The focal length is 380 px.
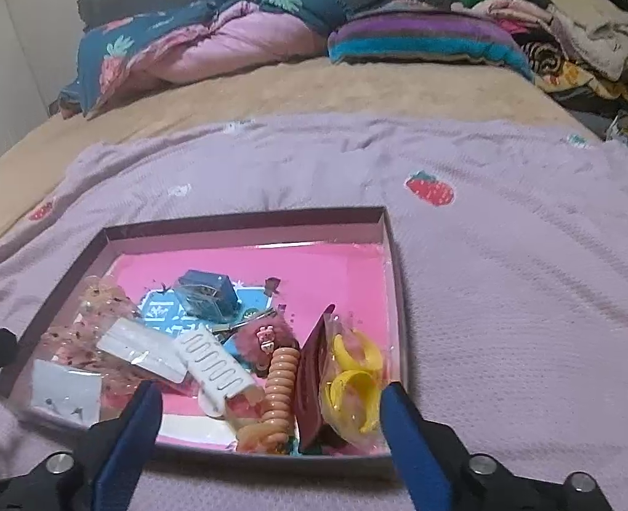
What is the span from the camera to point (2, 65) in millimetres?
1713

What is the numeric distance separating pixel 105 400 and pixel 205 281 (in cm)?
12.0

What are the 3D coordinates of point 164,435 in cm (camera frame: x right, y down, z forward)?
(-9.7, 11.8, 21.5)

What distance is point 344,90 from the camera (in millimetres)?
794

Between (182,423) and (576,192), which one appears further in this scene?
(576,192)

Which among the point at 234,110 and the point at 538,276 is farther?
the point at 234,110

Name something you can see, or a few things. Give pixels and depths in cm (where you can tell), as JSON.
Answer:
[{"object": "dark red clip", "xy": [314, 375], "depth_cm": 21.0}, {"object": "lilac strawberry-print blanket", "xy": [551, 288], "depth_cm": 27.2}, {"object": "orange coil tie", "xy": [281, 387]}, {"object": "blue box", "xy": [204, 288], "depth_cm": 28.1}, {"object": "white earring card", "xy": [66, 390], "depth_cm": 21.0}, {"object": "shallow pink-lined box", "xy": [393, 283], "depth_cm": 27.5}]

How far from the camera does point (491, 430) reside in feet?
0.637

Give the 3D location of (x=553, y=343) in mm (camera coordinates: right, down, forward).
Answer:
(179, 59, 233)

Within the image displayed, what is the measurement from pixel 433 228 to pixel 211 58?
1074 millimetres

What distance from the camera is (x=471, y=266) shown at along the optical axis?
30.5 cm

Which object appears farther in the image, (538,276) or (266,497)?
(538,276)

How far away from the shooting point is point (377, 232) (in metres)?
0.347

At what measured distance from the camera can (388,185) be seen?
1.386 ft

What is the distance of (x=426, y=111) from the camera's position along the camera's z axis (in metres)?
0.642

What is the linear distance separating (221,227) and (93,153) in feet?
1.594

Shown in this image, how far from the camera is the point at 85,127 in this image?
103.3cm

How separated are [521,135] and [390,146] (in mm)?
233
